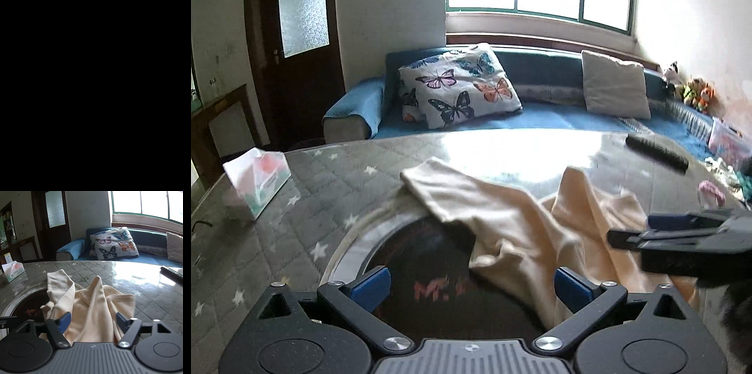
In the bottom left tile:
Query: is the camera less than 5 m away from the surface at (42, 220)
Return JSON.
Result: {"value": true}
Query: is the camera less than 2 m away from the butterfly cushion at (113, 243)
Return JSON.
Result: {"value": true}
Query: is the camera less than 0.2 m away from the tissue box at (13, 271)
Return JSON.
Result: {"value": false}
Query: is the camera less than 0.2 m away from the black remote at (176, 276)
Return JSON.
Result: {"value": false}
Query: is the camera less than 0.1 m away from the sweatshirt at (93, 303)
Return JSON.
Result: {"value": false}
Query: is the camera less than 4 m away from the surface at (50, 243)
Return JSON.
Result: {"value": true}
